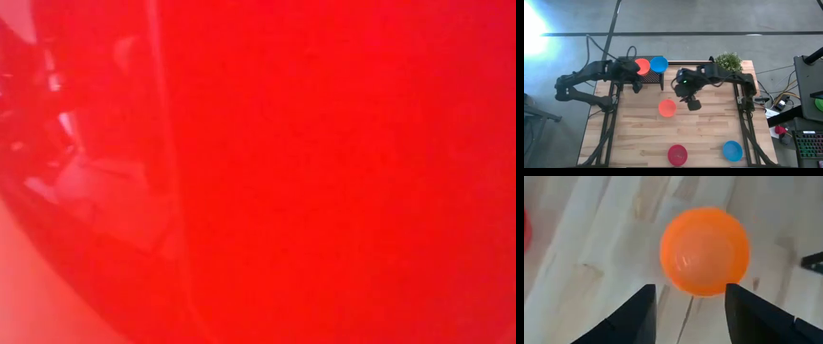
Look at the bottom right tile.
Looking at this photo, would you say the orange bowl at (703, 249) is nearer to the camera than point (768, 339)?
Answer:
No
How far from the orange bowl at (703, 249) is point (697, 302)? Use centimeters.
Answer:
Approximately 7.7 centimeters
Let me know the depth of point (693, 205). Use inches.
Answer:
Approximately 16.5 inches
